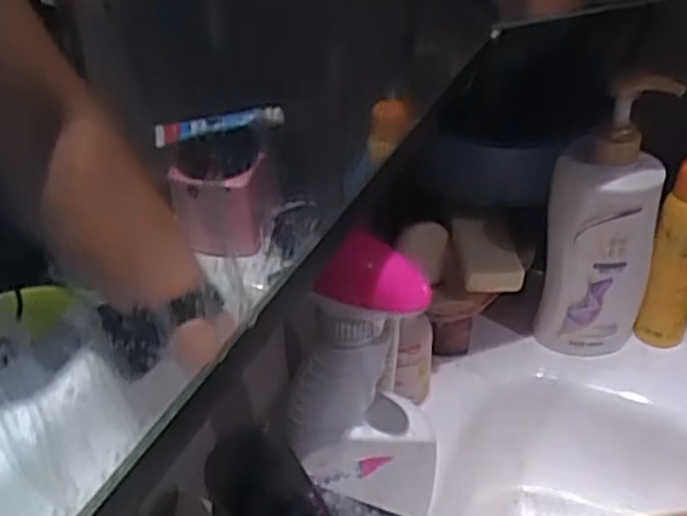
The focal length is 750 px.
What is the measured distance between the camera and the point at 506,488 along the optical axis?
653 mm

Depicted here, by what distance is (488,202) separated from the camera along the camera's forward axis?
2.168 feet

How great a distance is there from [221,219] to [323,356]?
395mm

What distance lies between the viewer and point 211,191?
73.9 centimetres

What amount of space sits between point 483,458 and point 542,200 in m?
0.232

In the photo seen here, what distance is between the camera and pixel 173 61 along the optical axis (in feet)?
2.941

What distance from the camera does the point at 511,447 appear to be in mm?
639

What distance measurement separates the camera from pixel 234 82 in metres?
0.908

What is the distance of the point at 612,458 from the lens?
0.628 metres

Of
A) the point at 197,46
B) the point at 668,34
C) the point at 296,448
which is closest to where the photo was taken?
the point at 296,448

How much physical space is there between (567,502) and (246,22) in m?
0.577

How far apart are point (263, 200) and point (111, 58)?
0.312 m

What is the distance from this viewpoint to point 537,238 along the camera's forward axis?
0.655 m

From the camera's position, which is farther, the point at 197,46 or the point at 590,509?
the point at 197,46

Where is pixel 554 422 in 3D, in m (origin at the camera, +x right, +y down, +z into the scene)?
(0.178, 0.139, 0.629)

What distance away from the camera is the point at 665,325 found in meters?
0.638

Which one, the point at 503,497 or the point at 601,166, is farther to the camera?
the point at 503,497

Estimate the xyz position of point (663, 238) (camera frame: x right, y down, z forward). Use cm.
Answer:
(25.4, -1.6, 58.9)

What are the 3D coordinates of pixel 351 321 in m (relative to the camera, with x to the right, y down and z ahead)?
(0.004, 0.032, 0.373)

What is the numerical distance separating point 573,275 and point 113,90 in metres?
0.639

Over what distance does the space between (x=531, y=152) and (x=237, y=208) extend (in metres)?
0.296

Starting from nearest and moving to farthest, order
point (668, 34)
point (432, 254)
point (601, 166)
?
point (601, 166) < point (668, 34) < point (432, 254)
